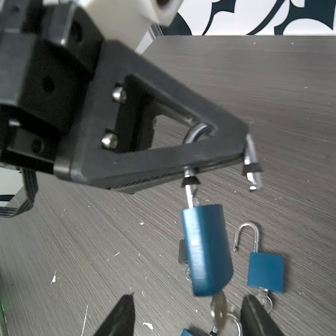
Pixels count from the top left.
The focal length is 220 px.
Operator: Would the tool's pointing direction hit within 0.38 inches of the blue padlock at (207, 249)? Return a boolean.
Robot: false
